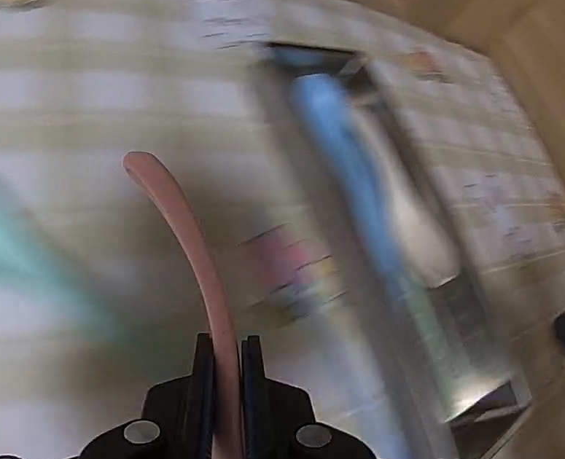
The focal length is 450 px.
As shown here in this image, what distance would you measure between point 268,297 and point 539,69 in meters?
0.58

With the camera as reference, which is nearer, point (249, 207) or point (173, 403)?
point (173, 403)

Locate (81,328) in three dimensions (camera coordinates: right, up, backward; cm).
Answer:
(-8.7, -4.3, -17.8)

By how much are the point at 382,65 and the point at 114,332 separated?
0.35m

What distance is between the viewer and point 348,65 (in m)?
0.32

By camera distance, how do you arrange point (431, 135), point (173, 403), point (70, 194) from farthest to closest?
1. point (431, 135)
2. point (70, 194)
3. point (173, 403)

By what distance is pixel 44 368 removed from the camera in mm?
162

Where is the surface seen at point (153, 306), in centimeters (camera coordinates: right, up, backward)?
(-5.9, -3.6, -20.0)

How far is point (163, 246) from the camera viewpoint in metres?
0.22

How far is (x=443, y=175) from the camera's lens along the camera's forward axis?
37.4 centimetres

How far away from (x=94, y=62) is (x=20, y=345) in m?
0.18

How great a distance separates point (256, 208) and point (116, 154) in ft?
0.28

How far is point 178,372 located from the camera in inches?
7.55

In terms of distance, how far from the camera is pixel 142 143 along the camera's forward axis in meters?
0.24

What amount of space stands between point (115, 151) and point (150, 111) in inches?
1.53

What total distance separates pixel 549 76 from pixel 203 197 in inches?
22.50

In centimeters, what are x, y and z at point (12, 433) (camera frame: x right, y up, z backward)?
(-10.6, -8.3, -14.3)

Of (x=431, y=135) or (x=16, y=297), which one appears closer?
(x=16, y=297)

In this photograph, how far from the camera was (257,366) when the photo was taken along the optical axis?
0.335 ft

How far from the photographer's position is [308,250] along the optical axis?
0.26 metres

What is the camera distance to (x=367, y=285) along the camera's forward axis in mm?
236

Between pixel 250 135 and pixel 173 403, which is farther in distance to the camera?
pixel 250 135

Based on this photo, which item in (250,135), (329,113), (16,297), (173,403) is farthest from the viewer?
(329,113)
